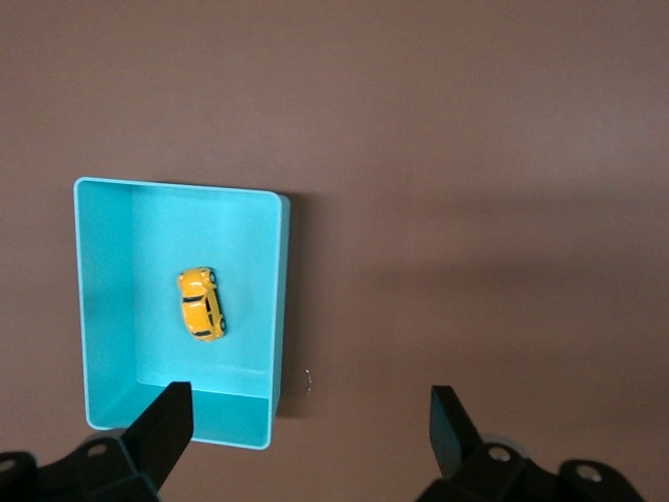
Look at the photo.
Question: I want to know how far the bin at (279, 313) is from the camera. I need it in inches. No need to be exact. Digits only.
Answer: 21

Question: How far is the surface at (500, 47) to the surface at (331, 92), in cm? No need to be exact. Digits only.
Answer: 21

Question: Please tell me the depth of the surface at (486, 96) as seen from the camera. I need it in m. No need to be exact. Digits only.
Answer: 0.50

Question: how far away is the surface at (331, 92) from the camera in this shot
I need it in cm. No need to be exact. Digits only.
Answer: 51

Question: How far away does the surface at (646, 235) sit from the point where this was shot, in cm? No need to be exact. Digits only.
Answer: 52

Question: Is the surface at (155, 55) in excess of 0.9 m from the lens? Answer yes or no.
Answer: no

